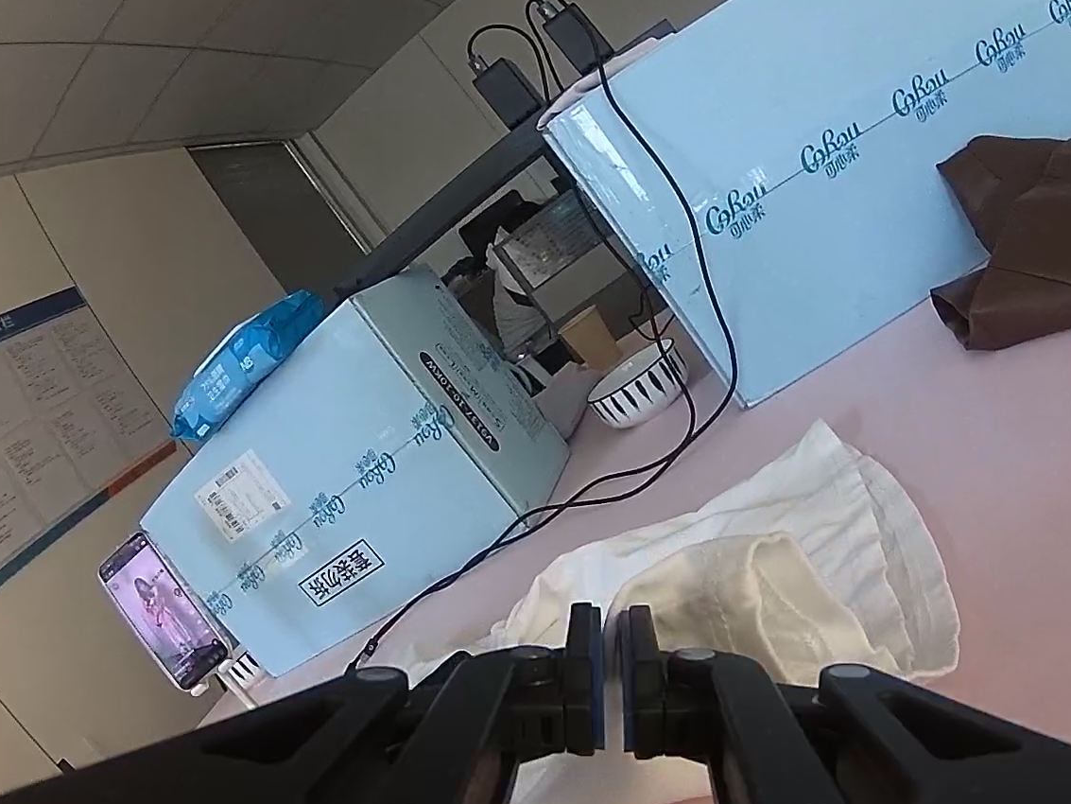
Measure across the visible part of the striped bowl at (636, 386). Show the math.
Physical span ≈ 10.6 cm
Edges: (596, 416), (682, 359)
Span in the image = √((682 − 596)² + (416 − 359)²) = 103 px
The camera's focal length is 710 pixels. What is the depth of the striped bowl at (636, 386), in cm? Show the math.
Depth = focal length × physical span ÷ span in the image = 710 × 10.6 ÷ 103 = 73.1 cm
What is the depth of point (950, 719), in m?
0.07
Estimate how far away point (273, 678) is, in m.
0.85
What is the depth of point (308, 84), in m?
3.59
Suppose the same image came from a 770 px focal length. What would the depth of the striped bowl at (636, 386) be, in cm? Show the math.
Depth = focal length × physical span ÷ span in the image = 770 × 10.6 ÷ 103 = 79.2 cm
